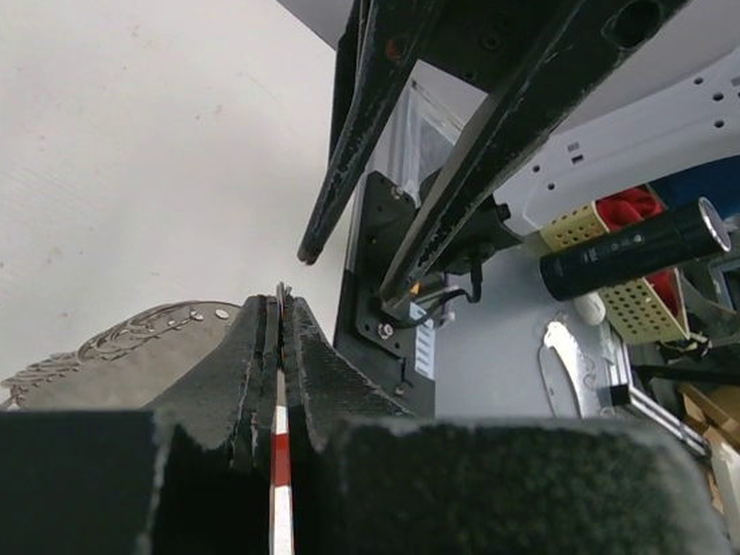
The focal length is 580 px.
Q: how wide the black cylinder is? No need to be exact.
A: That'd be about 66 millimeters.
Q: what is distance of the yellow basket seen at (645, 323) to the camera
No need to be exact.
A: Roughly 886 millimeters.
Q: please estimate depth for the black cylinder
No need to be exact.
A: That's 684 millimeters.
